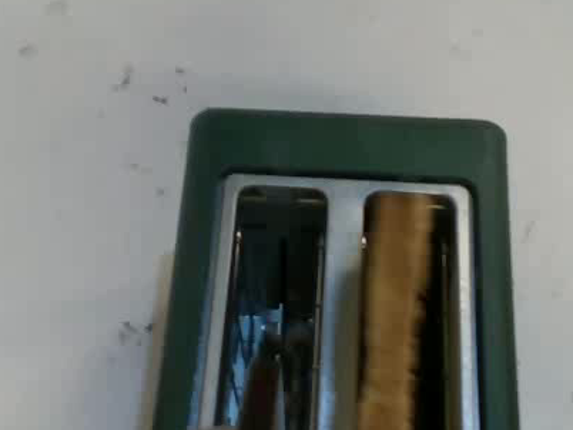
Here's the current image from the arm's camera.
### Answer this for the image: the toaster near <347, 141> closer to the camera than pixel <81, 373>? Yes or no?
Yes

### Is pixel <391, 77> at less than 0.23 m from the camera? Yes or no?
No

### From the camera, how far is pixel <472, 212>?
Roughly 32 cm

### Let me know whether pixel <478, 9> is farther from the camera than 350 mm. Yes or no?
Yes

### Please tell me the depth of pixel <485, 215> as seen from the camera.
Roughly 31 cm

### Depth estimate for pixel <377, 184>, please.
Roughly 32 cm

